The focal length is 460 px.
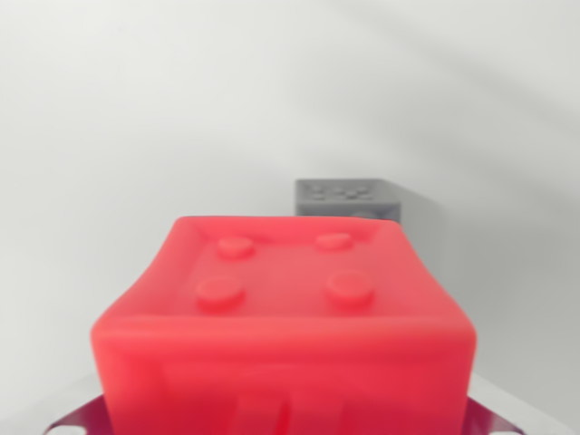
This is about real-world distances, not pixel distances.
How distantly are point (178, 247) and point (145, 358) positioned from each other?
0.028 meters

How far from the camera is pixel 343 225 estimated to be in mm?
103

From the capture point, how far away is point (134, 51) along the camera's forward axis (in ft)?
0.851

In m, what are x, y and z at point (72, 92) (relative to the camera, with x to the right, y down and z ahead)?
(-0.129, -0.072, 0.266)

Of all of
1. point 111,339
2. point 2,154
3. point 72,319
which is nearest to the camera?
point 111,339

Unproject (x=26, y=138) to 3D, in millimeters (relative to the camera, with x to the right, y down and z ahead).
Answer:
(-159, -48, 273)

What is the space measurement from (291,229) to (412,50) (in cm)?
19.8

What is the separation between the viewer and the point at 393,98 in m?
0.267

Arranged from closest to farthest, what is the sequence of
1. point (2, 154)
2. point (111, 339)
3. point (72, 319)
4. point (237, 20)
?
point (111, 339), point (237, 20), point (2, 154), point (72, 319)

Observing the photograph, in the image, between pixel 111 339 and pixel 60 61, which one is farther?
pixel 60 61

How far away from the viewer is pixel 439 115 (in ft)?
0.885

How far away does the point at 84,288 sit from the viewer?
300mm

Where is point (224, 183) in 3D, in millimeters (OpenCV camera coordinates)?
(-44, -22, 281)

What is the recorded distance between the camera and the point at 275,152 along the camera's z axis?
0.904 ft

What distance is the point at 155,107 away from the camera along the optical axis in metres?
0.268

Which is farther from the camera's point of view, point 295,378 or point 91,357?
point 91,357

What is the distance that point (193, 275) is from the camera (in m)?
0.082

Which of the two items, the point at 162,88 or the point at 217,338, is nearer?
the point at 217,338

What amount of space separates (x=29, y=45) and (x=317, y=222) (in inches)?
9.47

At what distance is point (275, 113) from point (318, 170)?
43 mm

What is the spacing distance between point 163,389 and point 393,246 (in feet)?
0.170

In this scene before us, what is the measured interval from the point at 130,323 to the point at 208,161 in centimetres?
21.8

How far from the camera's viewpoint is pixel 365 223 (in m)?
0.105
